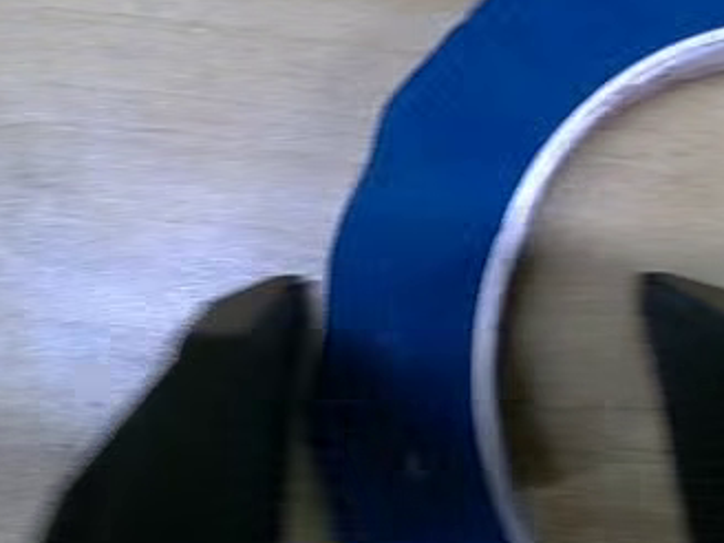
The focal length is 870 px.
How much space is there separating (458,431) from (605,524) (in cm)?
2.5

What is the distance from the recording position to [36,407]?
0.364 feet

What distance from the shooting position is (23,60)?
0.115m

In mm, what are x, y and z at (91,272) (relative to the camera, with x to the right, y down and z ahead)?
(-35, 0, 112)

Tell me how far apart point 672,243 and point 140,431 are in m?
0.071

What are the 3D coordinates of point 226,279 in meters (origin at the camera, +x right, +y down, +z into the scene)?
(-0.017, 0.001, 0.112)

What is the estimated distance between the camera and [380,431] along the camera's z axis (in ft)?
0.316

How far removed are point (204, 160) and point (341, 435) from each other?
0.041 m

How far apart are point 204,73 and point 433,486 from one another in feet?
0.199

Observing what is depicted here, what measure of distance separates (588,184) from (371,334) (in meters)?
0.036

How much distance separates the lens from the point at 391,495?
0.312 ft

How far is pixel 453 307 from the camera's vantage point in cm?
9.8

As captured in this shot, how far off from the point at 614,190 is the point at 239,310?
5.2 centimetres

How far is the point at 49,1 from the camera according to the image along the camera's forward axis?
4.57 inches

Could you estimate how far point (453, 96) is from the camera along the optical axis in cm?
10.1

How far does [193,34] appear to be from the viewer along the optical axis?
116 millimetres

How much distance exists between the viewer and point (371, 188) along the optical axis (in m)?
0.101

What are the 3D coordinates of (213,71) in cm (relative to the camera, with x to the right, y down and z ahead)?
(-2.0, -2.7, 11.5)
